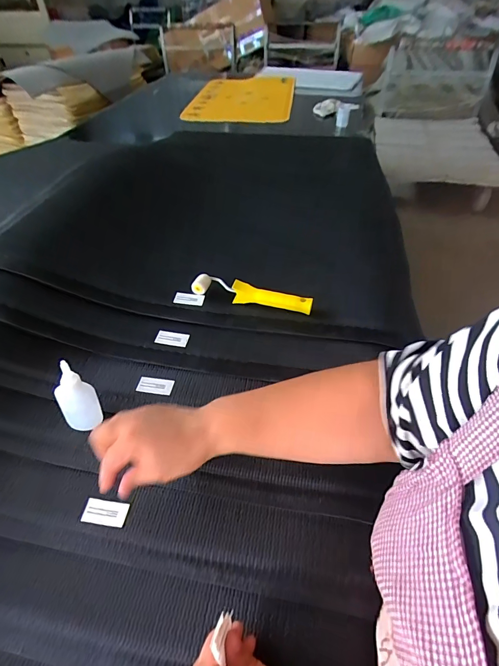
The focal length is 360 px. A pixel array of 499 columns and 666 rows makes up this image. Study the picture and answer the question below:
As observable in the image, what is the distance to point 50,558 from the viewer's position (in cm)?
38.9

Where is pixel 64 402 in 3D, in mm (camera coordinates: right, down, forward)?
(-231, 87, 446)

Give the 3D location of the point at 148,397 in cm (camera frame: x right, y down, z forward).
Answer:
(-14.4, 9.1, 50.8)

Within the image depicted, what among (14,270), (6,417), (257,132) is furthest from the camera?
(257,132)

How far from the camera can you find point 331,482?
421 mm

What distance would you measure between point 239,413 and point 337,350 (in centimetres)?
22.3

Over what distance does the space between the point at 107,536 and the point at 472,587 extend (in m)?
0.361

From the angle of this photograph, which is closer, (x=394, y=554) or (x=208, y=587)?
(x=394, y=554)

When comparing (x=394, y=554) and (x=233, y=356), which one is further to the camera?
(x=233, y=356)

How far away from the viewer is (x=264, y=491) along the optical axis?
16.72 inches

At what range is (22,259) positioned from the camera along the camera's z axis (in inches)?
23.44

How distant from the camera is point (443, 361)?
304mm

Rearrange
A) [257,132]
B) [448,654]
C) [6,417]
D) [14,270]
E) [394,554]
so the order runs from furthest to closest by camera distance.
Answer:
[257,132] → [14,270] → [6,417] → [394,554] → [448,654]

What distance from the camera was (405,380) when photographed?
332 millimetres

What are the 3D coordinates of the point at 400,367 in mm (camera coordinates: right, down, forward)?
(150, 35, 354)

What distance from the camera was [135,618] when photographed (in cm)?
35.7

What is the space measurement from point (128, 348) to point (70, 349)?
80 millimetres

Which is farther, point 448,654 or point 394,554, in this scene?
point 394,554

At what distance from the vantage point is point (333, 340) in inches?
21.80

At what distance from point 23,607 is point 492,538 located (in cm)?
43.4

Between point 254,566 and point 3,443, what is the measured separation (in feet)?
1.092

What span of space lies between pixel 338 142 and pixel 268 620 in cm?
159.0

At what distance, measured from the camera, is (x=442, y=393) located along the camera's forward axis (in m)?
0.301
